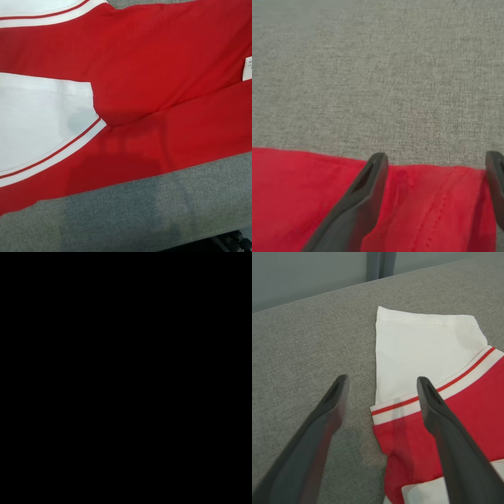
Of the point at [438, 47] and the point at [302, 45], which is a longer way from the camera?
Answer: point at [302, 45]
distance the point at [315, 97] and the point at [438, 47]
(Unit: cm)
Answer: 8.2
Depth to the point at [300, 70], please. (Unit: cm)
Answer: 17.6
Compute the depth difference, the point at [257, 146] minus the point at [299, 194]. (Unit: cm)
Answer: 2.8
Q: distance between the point at [302, 45] and the point at [257, 146]? (Unit: cm)
Answer: 7.8
The point at [261, 187] — depth? (Unit: cm)
Answer: 13.5
